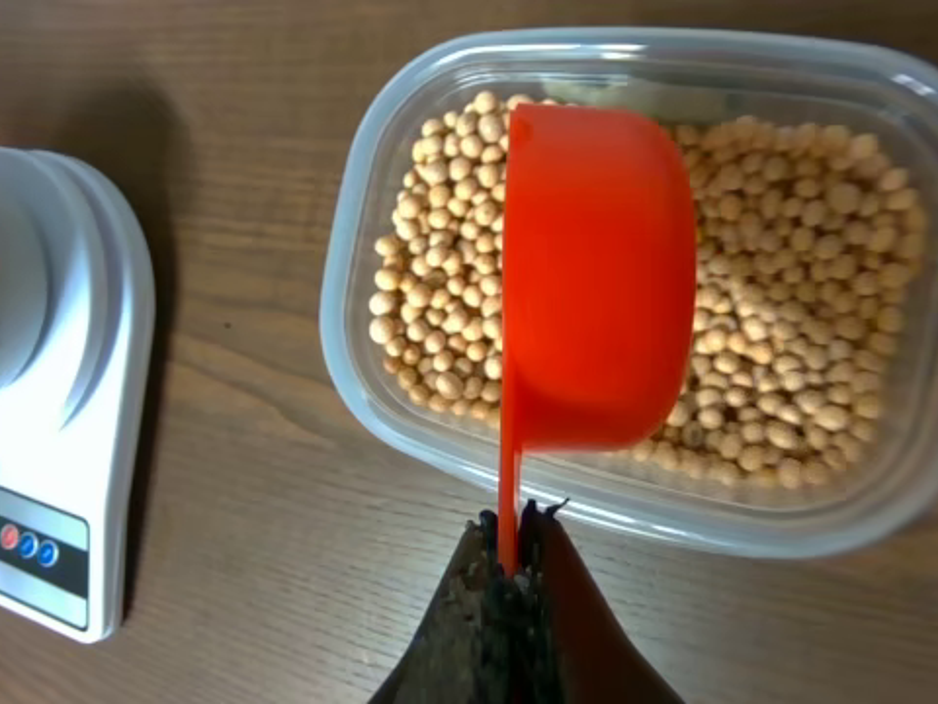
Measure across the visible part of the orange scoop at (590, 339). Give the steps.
Actual size ≈ 3.0 cm
Edge pixels: (503, 338), (689, 342)
Size in pixels = √((689 - 503)² + (342 - 338)²) = 186 px
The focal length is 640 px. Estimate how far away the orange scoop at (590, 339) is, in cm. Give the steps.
Depth = focal length × actual size / size in pixels = 640 × 3.0 / 186 = 10.3 cm
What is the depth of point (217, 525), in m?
0.284
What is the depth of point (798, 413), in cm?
16.2
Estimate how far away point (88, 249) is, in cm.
26.7
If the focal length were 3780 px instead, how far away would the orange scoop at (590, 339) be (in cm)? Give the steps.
Depth = focal length × actual size / size in pixels = 3780 × 3.0 / 186 = 61.0 cm
